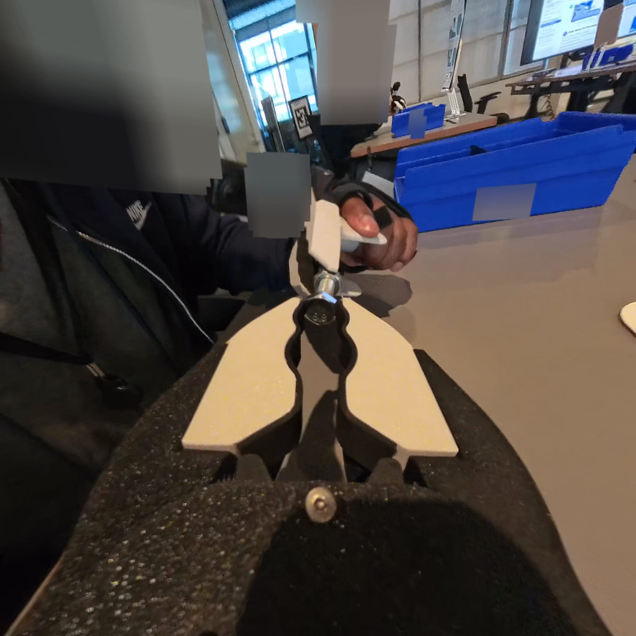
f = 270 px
In the actual world, the spot at pixel (283, 117) is how far from the bolt at (321, 313)?
About 443.1cm
Find the real distance, not the image one, between the spot at pixel (611, 130) and the dark zip jacket at (120, 275).
About 58.7cm
Give me the range from the camera to the bolt at (321, 313).
About 13.7cm
distance from camera to the dark zip jacket at (120, 275)?
About 27.5cm
Compute the depth of the spot at pixel (603, 581) in camera coordinates.
About 11.7cm
Out of the spot at pixel (611, 130) and the spot at pixel (533, 16), which one is the farther away?
The spot at pixel (533, 16)
From the camera's point of view, is the spot at pixel (283, 117) or the spot at pixel (270, 119) farther away?
The spot at pixel (283, 117)
